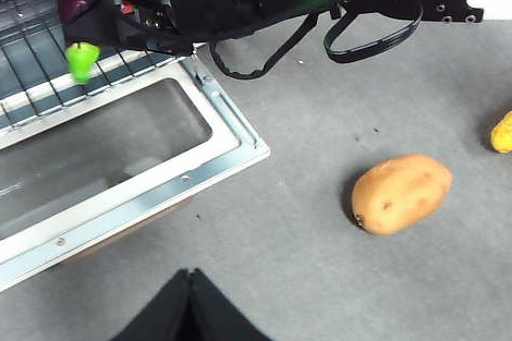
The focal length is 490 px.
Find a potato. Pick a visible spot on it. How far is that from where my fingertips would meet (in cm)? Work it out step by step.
Where the fingertips would meet: pixel (193, 304), depth ~ 12.3 cm
Potato: pixel (402, 190), depth ~ 43.4 cm
Ahead = object depth - fingertip depth = 43.4 - 12.3 = 31.1 cm
Right of the fingertips ~ 18.5 cm
Down from the fingertips ~ -2.6 cm
Straight-line distance = sqrt(ahead**2 + right**2 + down**2) = sqrt(31.1**2 + 18.5**2 + (-2.6)**2) = 36.3 cm
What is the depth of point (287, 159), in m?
0.51
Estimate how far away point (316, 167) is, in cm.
50.7
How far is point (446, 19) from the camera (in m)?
0.29
